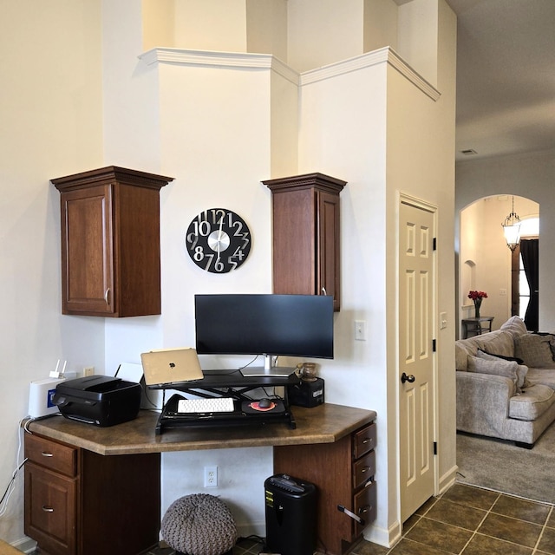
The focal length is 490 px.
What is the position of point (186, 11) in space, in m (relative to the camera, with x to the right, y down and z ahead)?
(-0.57, -1.66, 3.07)

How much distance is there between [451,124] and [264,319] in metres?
2.17

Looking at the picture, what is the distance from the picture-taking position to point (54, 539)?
8.11 feet

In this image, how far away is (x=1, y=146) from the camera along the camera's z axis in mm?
2605

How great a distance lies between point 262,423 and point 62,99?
219 cm

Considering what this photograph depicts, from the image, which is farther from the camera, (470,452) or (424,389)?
(470,452)

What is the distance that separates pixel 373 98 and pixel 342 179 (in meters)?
0.49

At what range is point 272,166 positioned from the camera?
2936mm

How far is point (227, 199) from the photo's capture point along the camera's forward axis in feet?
9.51

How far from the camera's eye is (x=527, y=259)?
367 inches

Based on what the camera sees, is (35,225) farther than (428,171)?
No

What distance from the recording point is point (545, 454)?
4.20 meters

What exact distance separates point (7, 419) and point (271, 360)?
57.6 inches

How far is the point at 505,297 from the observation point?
31.4ft

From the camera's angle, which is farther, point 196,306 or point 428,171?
point 428,171

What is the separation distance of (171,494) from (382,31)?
10.8 ft

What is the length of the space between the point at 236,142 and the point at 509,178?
5786mm

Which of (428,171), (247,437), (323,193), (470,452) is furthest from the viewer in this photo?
(470,452)

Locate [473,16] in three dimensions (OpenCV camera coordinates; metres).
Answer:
(1.47, -1.97, 3.69)

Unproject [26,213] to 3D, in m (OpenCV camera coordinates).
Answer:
(-1.39, -0.35, 2.72)

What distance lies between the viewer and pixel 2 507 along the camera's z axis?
8.51 feet

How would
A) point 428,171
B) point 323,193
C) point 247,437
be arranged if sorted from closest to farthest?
point 247,437
point 323,193
point 428,171

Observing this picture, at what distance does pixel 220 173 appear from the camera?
2891 millimetres
